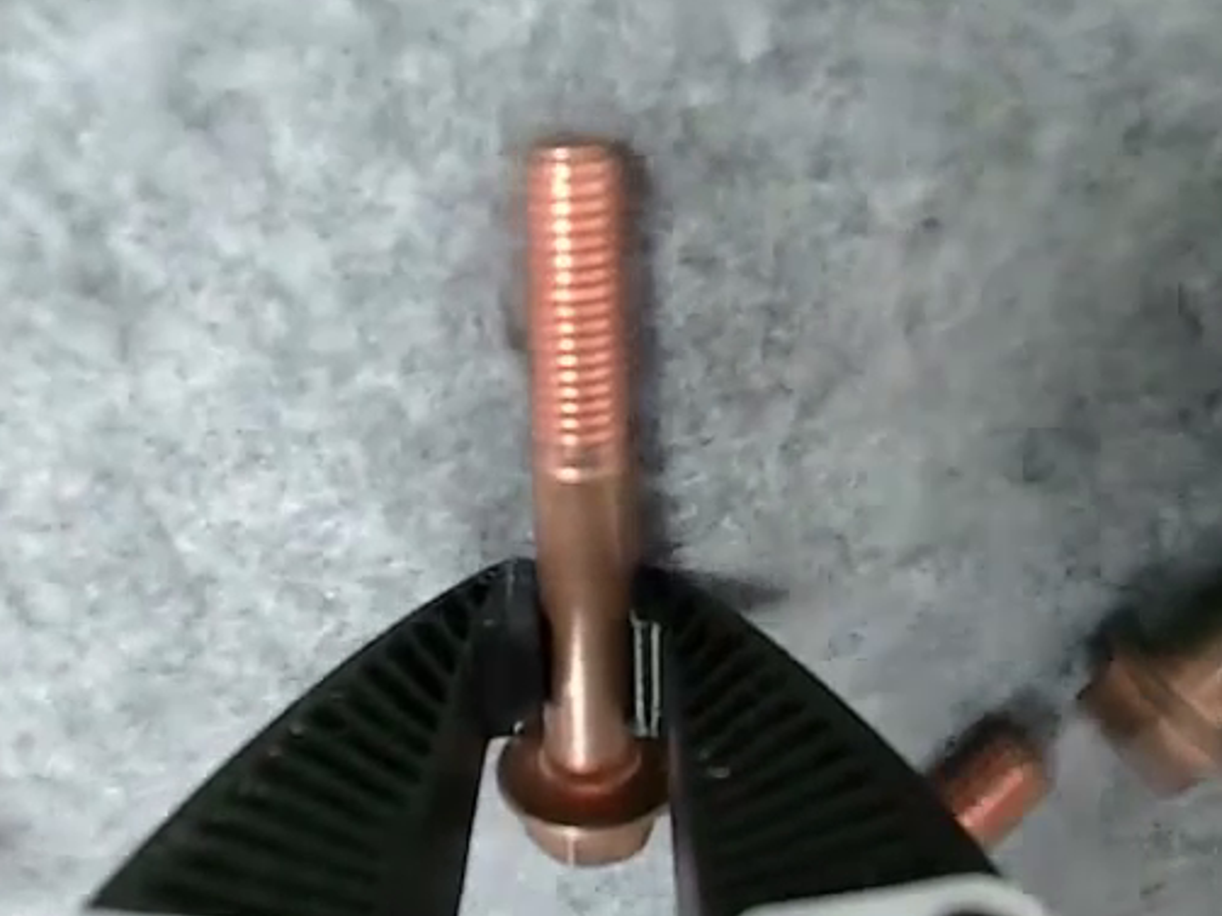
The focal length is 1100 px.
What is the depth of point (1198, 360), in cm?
10.9
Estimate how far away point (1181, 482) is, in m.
0.115
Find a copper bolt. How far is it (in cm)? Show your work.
Pixel: (581, 781)
Edge pixels: (581, 144), (581, 863)
Size in the image = 863 - 144 = 719 px
Actual size ≈ 7.2 cm
Distance = focal length × actual size / size in the image = 1100 × 7.2 / 719 = 11.0 cm
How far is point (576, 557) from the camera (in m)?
0.108
